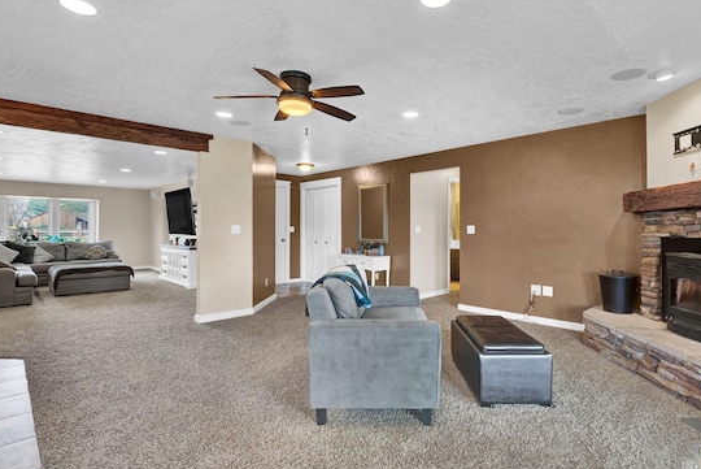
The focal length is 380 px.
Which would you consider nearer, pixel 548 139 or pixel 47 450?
pixel 47 450

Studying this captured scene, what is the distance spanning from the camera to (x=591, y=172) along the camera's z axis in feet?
13.6

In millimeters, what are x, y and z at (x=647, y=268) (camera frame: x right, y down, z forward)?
(2745, 312, 3420)

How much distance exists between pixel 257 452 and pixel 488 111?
3465 millimetres

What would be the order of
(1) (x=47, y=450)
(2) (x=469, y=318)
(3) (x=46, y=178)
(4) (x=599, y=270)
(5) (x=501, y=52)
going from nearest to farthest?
(1) (x=47, y=450)
(5) (x=501, y=52)
(2) (x=469, y=318)
(4) (x=599, y=270)
(3) (x=46, y=178)

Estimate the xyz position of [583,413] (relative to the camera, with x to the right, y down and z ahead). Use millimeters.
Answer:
(1481, 1135, 2368)

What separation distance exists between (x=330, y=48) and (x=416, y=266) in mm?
4284

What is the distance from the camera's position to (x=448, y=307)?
5.53m

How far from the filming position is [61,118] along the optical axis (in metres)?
3.92

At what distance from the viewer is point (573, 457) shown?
1.92m

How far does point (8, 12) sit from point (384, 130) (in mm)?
3257

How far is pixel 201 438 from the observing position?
2.18 m

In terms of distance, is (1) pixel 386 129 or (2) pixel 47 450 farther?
(1) pixel 386 129

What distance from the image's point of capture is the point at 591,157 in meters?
4.15

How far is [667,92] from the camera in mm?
3220

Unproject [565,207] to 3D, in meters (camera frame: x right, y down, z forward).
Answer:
(2.52, -0.32, 4.37)

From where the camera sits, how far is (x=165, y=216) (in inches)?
391

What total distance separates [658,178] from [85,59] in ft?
15.7

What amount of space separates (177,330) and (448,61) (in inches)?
157

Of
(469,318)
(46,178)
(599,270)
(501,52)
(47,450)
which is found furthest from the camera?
(46,178)

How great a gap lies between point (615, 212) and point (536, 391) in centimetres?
256

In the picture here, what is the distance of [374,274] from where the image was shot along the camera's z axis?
645 centimetres

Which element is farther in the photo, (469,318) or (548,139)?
(548,139)
